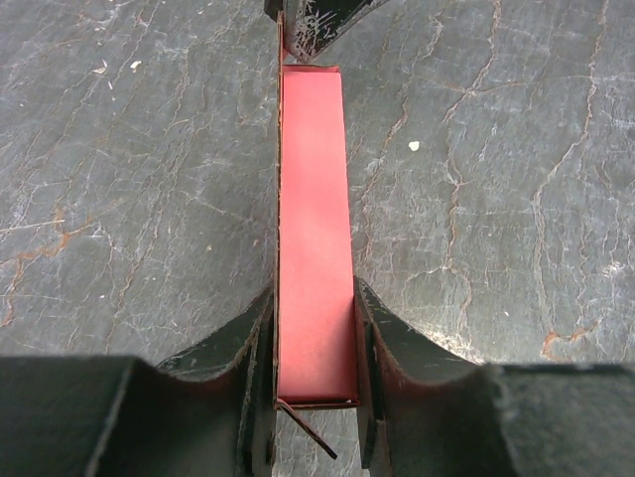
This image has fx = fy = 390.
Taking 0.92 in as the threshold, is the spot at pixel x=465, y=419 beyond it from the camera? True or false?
true

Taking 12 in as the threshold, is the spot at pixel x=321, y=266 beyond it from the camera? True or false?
false

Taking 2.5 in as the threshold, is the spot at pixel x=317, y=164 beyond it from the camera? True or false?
true

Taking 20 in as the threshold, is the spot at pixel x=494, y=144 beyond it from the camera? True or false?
false

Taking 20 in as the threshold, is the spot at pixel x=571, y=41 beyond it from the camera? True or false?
false

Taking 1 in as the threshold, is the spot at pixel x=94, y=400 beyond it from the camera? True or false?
true

